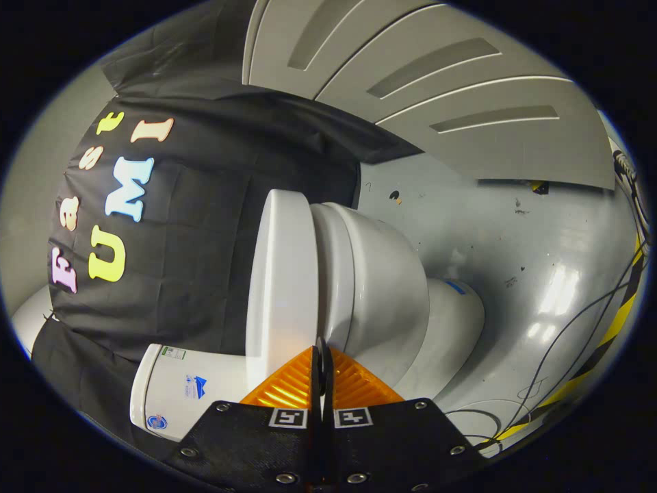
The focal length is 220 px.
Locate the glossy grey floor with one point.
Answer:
(538, 274)

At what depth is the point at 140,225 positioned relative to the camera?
2.687 ft

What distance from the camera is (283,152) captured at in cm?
95.8

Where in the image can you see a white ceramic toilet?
(387, 301)

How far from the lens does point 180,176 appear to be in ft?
2.770

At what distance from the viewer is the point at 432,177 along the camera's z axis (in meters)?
0.595

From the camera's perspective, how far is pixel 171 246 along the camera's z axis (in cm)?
87.0

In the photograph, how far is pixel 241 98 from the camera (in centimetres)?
75.7

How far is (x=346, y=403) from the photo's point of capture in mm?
76

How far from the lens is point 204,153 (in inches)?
33.89

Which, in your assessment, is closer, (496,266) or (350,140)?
(496,266)

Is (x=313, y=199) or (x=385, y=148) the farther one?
(x=313, y=199)

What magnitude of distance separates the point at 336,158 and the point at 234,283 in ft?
2.755

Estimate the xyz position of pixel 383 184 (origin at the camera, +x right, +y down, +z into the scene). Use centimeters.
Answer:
(21.3, -27.6, 82.2)

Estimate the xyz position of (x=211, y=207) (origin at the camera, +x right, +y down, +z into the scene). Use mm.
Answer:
(-522, -208, 901)

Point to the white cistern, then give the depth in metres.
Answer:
(176, 390), 0.266 metres

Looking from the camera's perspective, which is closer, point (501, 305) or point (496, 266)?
point (501, 305)

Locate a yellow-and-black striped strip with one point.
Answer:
(607, 329)

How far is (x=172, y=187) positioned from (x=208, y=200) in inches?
8.59

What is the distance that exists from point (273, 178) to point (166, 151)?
1.991 feet

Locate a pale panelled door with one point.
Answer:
(429,89)

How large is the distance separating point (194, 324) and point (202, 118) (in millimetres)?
1198
